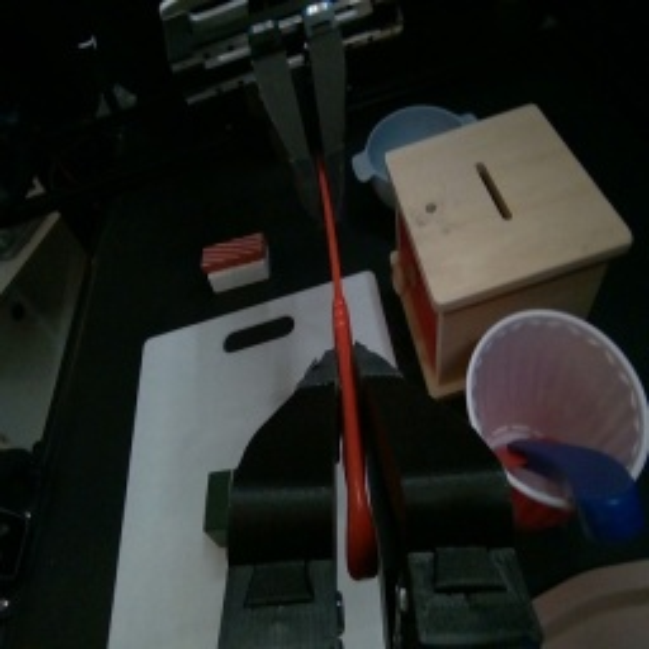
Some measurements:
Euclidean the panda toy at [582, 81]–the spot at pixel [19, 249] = not found
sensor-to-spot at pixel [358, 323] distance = 428 mm
